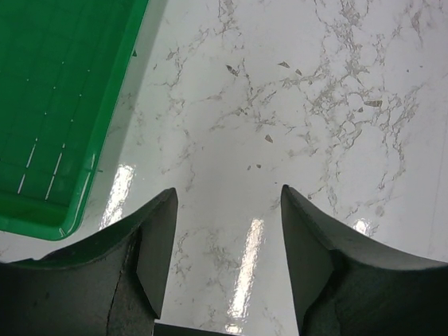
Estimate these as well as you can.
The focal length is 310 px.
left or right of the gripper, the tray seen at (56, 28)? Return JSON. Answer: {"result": "left"}
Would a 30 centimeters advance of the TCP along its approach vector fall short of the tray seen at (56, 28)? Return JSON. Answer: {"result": false}
